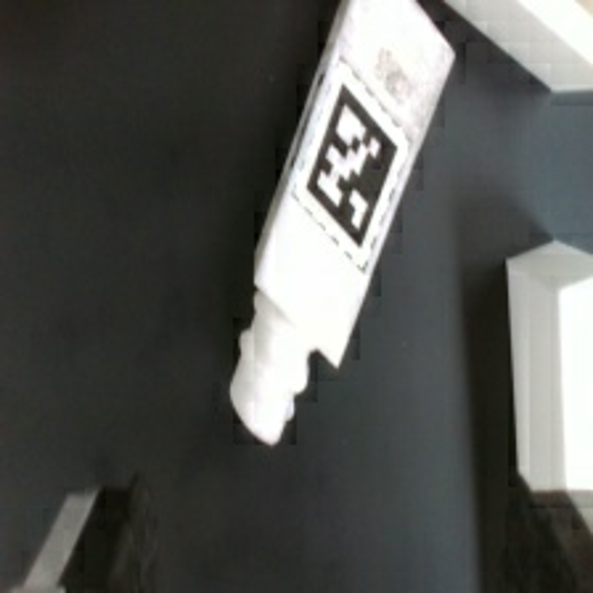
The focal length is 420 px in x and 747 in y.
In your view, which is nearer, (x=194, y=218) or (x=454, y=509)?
(x=194, y=218)

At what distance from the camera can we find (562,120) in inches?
6.19

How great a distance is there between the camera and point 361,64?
0.387 ft

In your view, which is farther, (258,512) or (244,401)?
(258,512)

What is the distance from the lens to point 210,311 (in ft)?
0.50

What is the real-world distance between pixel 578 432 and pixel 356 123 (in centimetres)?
9.4

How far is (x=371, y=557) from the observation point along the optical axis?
172 mm

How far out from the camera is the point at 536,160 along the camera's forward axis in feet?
0.52

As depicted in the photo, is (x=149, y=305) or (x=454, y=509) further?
(x=454, y=509)

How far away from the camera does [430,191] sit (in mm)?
156

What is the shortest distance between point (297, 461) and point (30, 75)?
4.73 inches

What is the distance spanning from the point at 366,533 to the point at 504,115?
0.10 meters

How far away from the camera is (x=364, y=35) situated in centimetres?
11.7

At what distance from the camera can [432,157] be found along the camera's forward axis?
15.5cm

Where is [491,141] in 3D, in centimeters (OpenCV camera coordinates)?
(7.1, -3.1, 15.6)

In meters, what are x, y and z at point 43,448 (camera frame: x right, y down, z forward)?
(-0.094, 0.032, 0.154)

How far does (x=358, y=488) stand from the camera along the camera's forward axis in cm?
16.8

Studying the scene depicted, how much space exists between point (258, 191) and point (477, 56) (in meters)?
0.08

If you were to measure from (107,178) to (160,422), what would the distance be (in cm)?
5.3

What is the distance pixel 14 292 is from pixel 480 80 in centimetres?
17.1

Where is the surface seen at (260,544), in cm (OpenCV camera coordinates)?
(-1.6, 5.6, 16.7)
